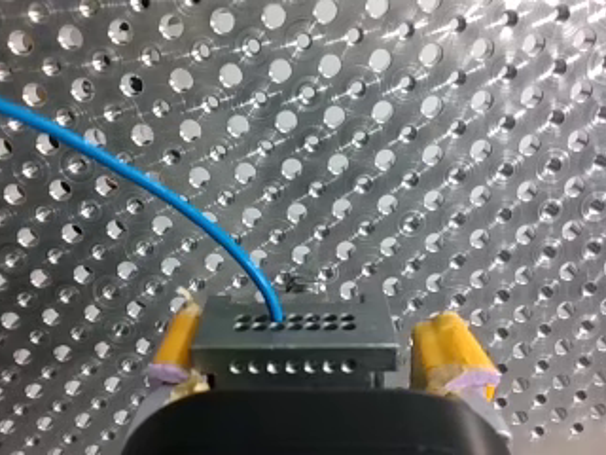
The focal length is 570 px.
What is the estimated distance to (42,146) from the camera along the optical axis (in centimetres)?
24.4

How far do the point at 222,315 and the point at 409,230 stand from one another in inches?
5.75

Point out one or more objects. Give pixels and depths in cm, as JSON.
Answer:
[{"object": "connector", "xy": [292, 344], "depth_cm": 11.4}]

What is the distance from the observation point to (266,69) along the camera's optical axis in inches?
9.09

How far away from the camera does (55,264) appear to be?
261 millimetres

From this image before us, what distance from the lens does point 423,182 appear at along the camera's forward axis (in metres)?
0.246

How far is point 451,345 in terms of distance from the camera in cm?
11.3

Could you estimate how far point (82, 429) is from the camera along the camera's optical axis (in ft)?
0.961

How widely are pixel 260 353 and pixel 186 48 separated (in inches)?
6.05

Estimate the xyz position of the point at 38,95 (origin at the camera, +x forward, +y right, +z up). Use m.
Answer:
(0.237, -0.108, 0.054)

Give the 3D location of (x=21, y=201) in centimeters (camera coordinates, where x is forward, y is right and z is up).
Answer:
(25.2, -12.3, 1.1)

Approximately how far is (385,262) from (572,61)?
0.112m

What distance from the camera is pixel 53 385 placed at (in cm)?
28.4

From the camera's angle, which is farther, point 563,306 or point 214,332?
point 563,306

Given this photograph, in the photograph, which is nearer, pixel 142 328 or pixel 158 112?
pixel 158 112

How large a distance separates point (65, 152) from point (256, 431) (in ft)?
0.650

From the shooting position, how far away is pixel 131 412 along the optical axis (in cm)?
28.9

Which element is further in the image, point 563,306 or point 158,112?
point 563,306
